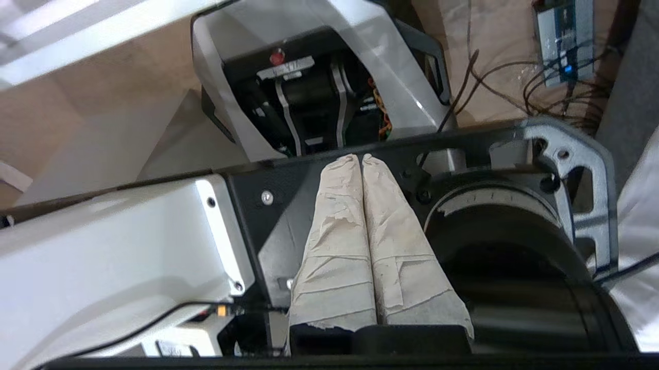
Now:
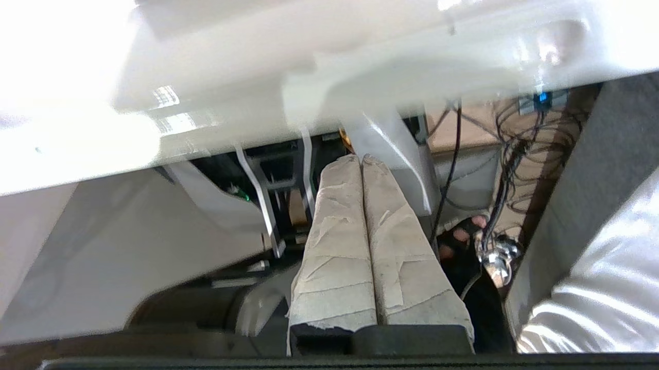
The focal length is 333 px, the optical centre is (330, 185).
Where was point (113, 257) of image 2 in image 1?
hidden
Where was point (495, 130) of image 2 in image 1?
[523, 105]
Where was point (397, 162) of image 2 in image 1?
[423, 120]
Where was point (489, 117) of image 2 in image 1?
[518, 93]
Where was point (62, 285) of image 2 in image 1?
hidden
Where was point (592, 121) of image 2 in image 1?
[615, 90]
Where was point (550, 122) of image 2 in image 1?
[579, 94]
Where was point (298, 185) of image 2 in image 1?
[337, 142]
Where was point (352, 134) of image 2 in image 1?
[384, 93]
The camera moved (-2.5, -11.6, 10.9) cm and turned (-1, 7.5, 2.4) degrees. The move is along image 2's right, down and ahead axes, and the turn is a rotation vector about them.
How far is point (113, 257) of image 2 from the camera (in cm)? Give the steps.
Match in image 1: hidden, so can't triangulate
Estimated depth ≈ 84.7 cm
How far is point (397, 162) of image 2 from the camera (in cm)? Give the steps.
Match in image 1: (423, 120)
Lens distortion: small
Corrected for the turn = (423, 120) rotated by (1, -7.5, -2.4) degrees = (375, 113)
Parallax in y = 113 − 162 = -49 px
Pixels from centre = 113 − 185 = -72 px
Depth = (focal length × move down − pixels from centre × move ahead) / parallax = (333 × (-11.6) − (-72) × 10.9) / (-49) = (-3862.8 − (-784.8)) / (-49) = -3078 / (-49) = 62.8 cm
